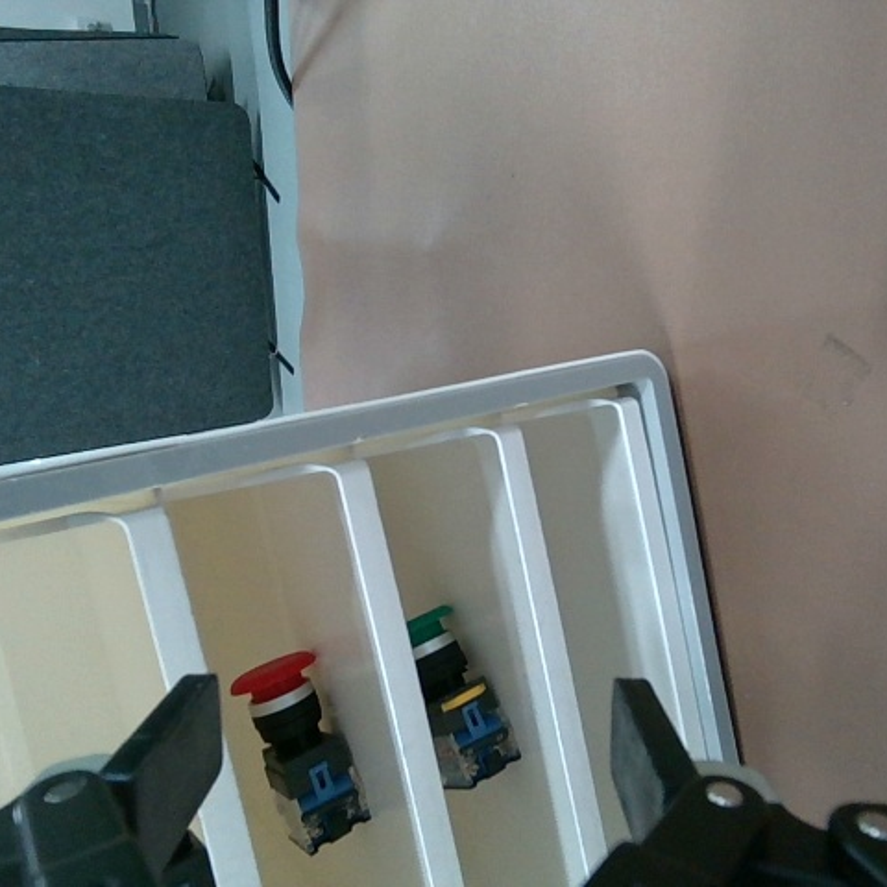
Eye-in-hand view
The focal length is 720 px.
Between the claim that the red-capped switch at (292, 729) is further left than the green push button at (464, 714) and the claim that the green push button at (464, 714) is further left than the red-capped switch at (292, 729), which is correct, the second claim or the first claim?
the first claim

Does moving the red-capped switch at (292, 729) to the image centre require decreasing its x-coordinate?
no

